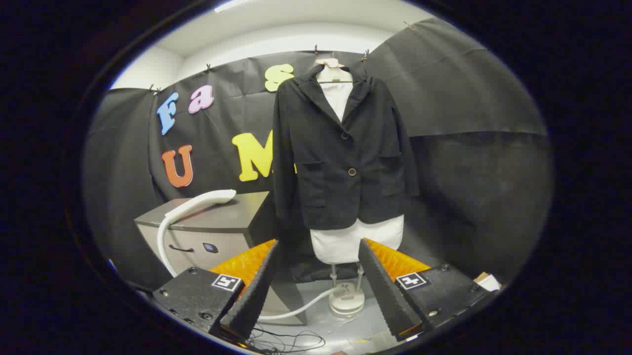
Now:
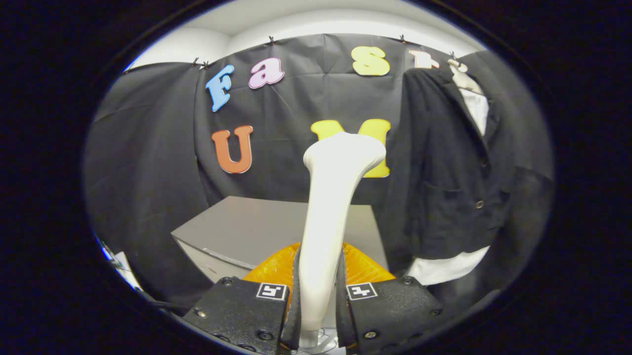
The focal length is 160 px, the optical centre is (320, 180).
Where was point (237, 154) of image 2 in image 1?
[182, 169]
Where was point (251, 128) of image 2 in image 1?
[190, 147]
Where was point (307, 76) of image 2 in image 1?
[230, 99]
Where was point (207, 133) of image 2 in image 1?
[158, 154]
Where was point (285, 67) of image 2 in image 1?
[214, 93]
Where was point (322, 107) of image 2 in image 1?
[240, 123]
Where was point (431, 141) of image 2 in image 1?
[293, 131]
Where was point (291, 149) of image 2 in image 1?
[220, 162]
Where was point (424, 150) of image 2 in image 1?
[289, 139]
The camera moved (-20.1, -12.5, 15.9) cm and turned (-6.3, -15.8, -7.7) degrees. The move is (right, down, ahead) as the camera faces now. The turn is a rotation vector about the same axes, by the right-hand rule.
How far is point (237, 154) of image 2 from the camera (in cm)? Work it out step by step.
In image 1: (182, 169)
Lens distortion: too large to triangulate
Depth ≈ 86.0 cm
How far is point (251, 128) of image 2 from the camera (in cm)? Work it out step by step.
In image 1: (190, 147)
Lens distortion: too large to triangulate
Depth ≈ 78.9 cm
